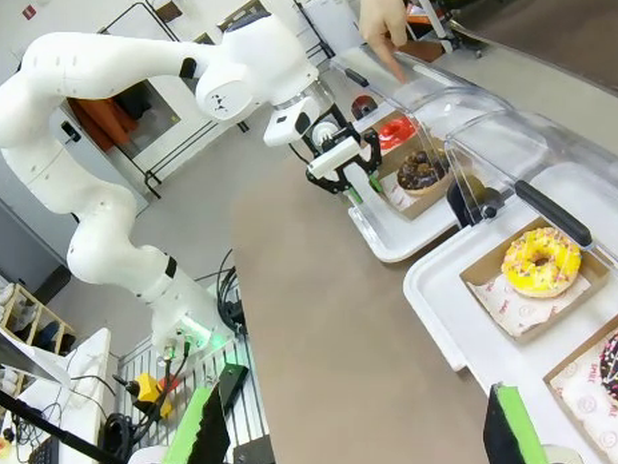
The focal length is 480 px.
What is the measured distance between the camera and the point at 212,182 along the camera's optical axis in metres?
3.647

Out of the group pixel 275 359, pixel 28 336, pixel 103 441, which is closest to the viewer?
pixel 275 359

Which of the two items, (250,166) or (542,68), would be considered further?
(250,166)

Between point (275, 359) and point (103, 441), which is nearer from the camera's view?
point (275, 359)

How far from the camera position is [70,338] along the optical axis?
3225 millimetres

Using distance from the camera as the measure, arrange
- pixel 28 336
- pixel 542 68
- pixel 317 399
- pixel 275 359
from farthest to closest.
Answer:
pixel 28 336, pixel 542 68, pixel 275 359, pixel 317 399

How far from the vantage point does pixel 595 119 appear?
1.911 meters

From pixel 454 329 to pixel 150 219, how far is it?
3.689 meters

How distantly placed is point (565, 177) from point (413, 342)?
31.0 centimetres

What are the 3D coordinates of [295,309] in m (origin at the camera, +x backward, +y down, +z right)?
(-0.767, 0.124, -0.022)

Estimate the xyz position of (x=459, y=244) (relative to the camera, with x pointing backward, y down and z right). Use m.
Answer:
(-0.620, 0.015, 0.200)

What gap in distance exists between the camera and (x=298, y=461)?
55.8 centimetres

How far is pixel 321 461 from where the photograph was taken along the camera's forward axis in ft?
1.772

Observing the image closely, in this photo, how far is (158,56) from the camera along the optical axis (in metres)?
0.691

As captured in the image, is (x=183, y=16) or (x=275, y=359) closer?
(x=275, y=359)

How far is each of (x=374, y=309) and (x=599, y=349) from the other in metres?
0.323

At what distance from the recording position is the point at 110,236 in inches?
34.76

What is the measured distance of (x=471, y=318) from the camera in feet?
1.799

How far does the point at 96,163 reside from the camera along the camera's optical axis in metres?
3.994

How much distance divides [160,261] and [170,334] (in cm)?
17.1

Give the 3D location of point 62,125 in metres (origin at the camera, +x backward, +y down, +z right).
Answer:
(-3.742, -0.938, -2.136)

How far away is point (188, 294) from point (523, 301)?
741mm

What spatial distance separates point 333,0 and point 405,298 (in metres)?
3.762
